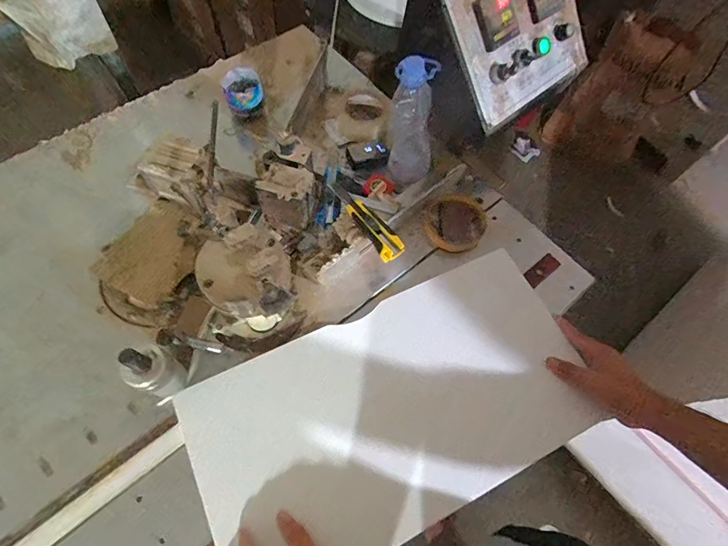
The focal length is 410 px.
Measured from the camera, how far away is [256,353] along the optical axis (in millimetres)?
624

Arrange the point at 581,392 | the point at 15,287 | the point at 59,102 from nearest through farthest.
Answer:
1. the point at 581,392
2. the point at 15,287
3. the point at 59,102

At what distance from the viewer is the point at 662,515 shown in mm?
1036

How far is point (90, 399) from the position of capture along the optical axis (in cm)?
58.8

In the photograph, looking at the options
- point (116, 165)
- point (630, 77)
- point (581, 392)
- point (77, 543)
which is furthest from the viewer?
point (630, 77)

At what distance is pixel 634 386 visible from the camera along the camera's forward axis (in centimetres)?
57.6

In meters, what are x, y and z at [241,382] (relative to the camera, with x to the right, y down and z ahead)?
(-0.169, 0.151, 0.568)

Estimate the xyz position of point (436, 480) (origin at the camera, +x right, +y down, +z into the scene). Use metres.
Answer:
(0.096, 0.276, 0.547)

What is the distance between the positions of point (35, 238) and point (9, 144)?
1.785 m

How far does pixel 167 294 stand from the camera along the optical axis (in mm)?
650

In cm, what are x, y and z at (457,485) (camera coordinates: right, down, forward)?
(12.4, 28.3, 54.7)

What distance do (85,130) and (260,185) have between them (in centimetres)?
41.1

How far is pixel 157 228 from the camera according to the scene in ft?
2.300

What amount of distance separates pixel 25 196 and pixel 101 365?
1.232ft

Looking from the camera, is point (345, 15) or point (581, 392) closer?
point (581, 392)

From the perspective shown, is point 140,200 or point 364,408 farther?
point 140,200

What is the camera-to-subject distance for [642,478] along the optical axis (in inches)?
39.83

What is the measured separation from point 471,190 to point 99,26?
1072 millimetres

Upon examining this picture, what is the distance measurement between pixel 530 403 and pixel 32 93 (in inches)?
97.09

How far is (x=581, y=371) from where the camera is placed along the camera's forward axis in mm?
606

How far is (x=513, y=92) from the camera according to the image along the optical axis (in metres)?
0.692

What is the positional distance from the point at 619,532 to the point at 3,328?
5.092ft

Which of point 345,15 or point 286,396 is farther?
point 345,15
